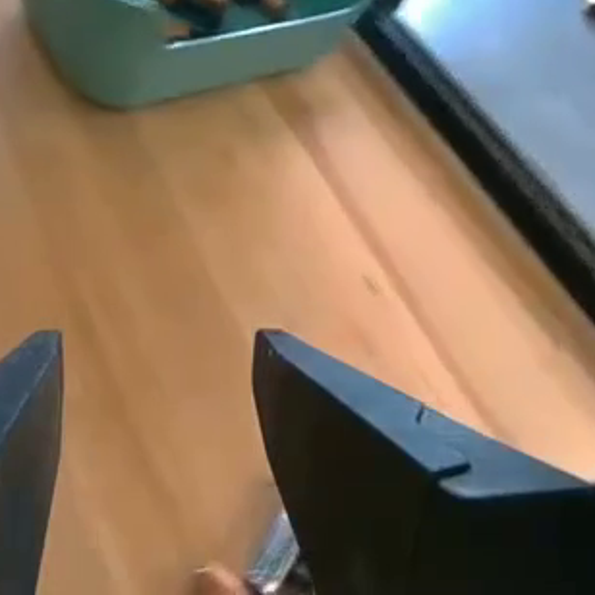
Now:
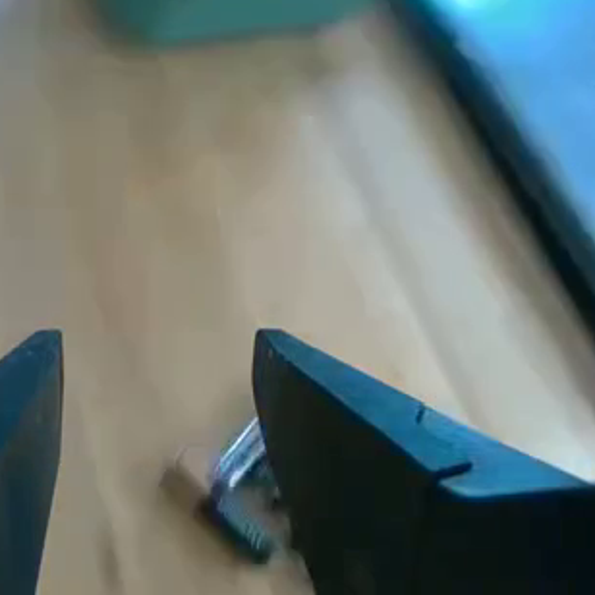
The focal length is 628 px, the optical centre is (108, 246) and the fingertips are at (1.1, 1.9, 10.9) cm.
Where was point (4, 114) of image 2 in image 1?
out of view
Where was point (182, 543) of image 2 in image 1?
out of view
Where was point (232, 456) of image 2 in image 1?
[265, 563]
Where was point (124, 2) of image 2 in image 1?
[94, 70]
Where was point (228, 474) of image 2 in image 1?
[264, 583]
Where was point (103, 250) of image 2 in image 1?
[91, 326]
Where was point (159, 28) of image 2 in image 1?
[131, 91]
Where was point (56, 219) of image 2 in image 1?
[38, 298]
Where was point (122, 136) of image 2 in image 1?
[101, 203]
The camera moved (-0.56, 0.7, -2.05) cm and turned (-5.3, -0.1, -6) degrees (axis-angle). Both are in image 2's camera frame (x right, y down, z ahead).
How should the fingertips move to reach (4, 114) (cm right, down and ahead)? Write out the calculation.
In image 1: out of view, so can't triangulate
Depth ≈ 31.0 cm
Right of the camera = (x − centre x) × depth / focal length = (4 − 108) × 31.0 / 628 = -5.1 cm
Down from the camera = (y − centre y) × depth / focal length = (114 − 246) × 31.0 / 628 = -6.5 cm
From the fingertips = (right, down, depth) − fingertips = (-5.1, -6.5, 31.0) − (1.1, 1.9, 10.9) = (-6.2, -8.4, 20.1) cm
Between the fingers? no
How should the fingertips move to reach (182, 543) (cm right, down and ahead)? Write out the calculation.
In image 1: out of view, so can't triangulate
Depth ≈ 23.5 cm
Right of the camera = (x − centre x) × depth / focal length = (182 − 108) × 23.5 / 628 = 2.8 cm
Down from the camera = (y − centre y) × depth / focal length = (543 − 246) × 23.5 / 628 = 11.1 cm
From the fingertips = (right, down, depth) − fingertips = (2.8, 11.1, 23.5) − (1.1, 1.9, 10.9) = (1.7, 9.2, 12.6) cm
Between the fingers? no
